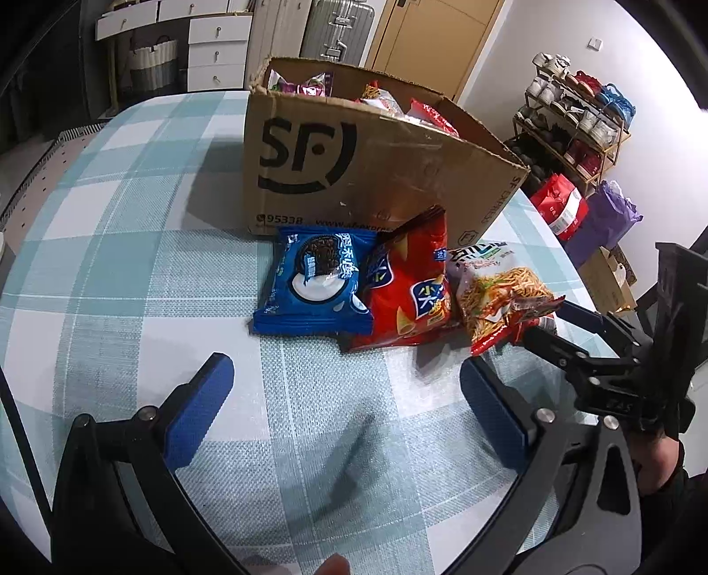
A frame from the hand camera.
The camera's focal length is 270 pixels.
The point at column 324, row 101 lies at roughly 11.5cm from the camera.
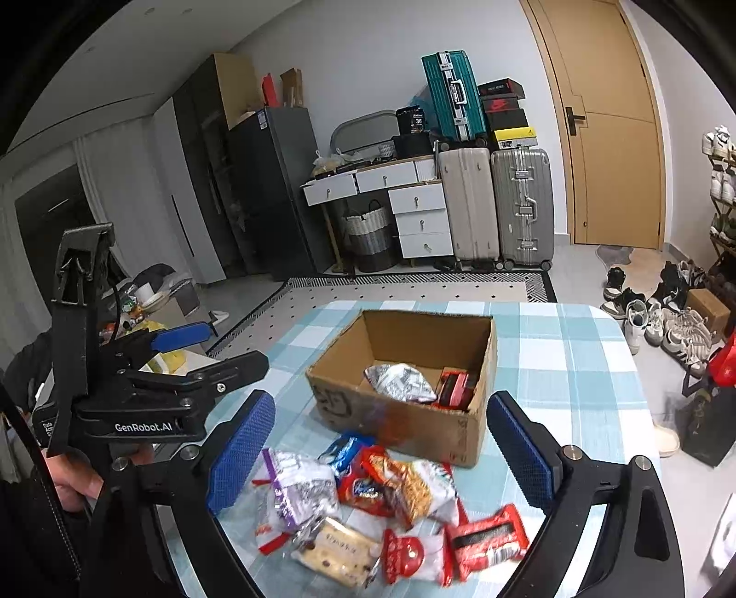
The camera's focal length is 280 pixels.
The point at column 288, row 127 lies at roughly 165.1cm from the camera.
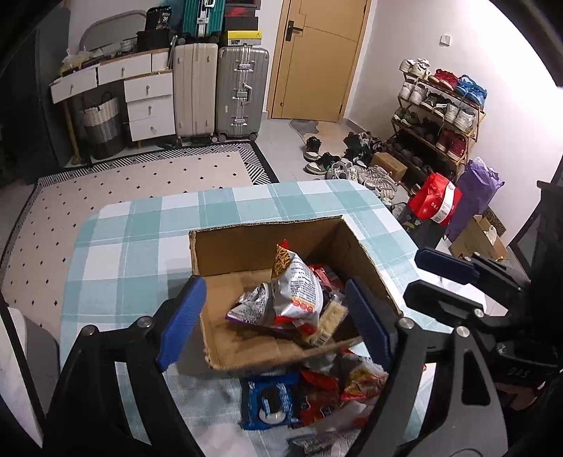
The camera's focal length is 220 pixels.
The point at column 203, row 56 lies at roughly 103.1cm from the camera.
